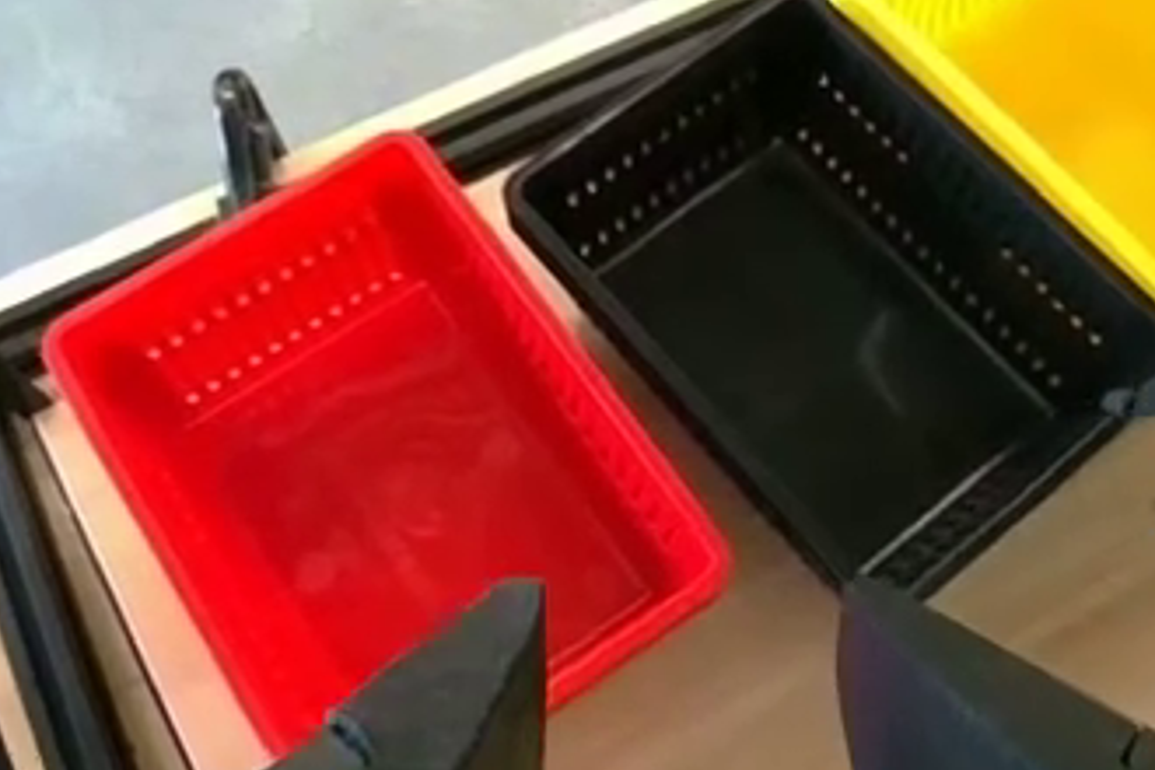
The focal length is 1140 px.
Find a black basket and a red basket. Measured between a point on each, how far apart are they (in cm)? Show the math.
Black basket: at (824, 267), depth: about 38.2 cm
Red basket: at (372, 446), depth: about 35.5 cm
Gap across the image: about 15.8 cm
Depth gap = 38.2 - 35.5 = 2.7 cm
Straight-line distance = sqrt(gap across the image^2 + depth gap^2) = sqrt(15.8^2 + 2.7^2) = 16.0 cm
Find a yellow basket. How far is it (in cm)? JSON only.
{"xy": [1135, 33], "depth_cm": 38.6}
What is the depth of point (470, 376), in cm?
36.1
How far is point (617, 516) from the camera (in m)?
0.330
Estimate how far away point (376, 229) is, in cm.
33.7
